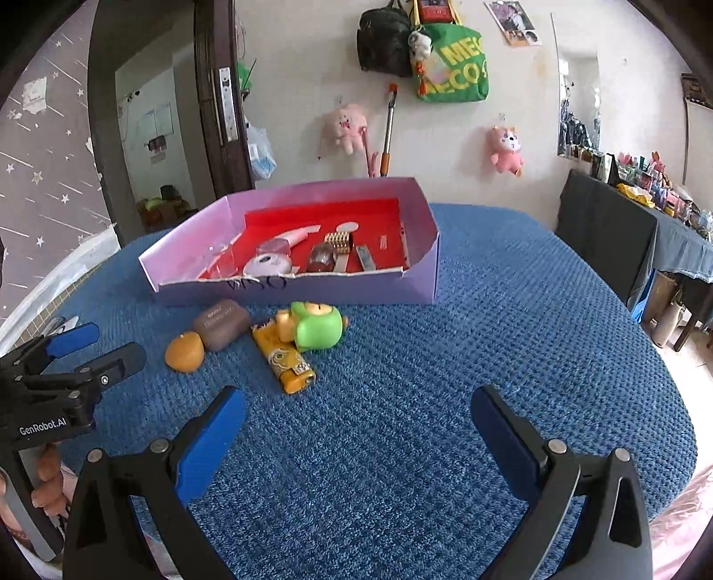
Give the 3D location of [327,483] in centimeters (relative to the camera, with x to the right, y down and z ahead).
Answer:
(-1.6, 9.1, 12.2)

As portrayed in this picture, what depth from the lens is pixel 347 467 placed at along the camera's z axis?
129 millimetres

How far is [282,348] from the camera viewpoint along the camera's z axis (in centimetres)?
19.0

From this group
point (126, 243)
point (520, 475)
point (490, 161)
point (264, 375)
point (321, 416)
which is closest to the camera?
point (520, 475)

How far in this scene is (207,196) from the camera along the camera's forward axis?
127.8 centimetres

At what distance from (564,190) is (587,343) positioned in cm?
136.4

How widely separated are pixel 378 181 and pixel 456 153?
955 millimetres

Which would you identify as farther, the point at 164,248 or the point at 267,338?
the point at 164,248

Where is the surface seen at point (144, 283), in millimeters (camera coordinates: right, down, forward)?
(-321, -39, 319)

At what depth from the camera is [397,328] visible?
0.694ft

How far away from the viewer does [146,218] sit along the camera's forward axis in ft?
10.484

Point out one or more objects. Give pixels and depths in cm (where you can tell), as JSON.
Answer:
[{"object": "dark tablecloth", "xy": [602, 232]}, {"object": "cluttered side table", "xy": [678, 210]}, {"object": "yellow lighter", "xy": [285, 362], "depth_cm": 18.0}, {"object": "purple cardboard box", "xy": [415, 281], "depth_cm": 21.4}, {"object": "orange disc", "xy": [184, 351], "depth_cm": 18.5}, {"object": "brown case", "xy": [222, 324], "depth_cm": 20.5}]

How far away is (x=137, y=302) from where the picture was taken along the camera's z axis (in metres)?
0.281

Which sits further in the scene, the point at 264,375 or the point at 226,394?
the point at 264,375

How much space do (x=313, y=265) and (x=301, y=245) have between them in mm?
104

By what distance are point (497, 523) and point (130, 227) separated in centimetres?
258.5

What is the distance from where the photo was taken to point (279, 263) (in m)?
0.263

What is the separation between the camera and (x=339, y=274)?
0.211m
